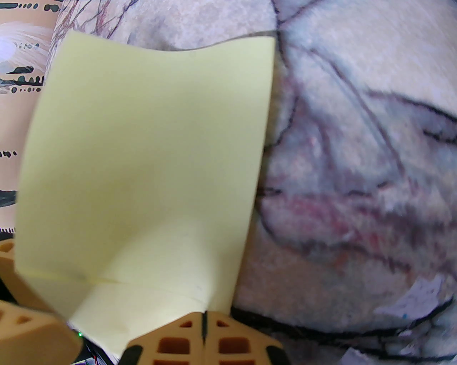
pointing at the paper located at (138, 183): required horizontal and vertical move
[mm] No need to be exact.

left by 29 millimetres / up by 44 millimetres

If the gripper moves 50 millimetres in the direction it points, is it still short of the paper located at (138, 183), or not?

no

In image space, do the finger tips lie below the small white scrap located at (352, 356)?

no

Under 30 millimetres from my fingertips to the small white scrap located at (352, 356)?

no

